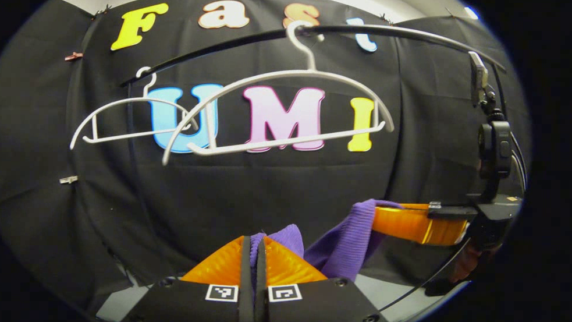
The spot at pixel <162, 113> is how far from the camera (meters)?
0.596 m
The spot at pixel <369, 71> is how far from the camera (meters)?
0.808 m
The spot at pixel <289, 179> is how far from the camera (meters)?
0.795 m
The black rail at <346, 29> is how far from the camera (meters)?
0.183 m
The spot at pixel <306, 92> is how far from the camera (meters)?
0.714 m
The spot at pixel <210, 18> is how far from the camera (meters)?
0.554 m
